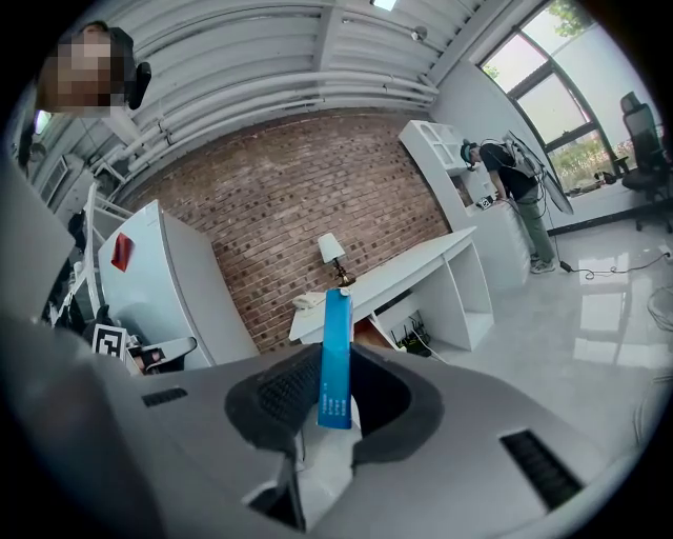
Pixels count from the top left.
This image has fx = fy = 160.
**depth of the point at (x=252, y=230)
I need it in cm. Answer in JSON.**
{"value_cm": 108.2}

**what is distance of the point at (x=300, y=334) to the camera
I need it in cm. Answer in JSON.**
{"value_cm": 54.9}

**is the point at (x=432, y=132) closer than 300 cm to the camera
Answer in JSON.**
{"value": true}

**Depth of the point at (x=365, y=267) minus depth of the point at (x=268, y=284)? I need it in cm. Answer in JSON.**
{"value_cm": 16.9}

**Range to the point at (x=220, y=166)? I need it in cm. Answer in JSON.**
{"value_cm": 104.5}

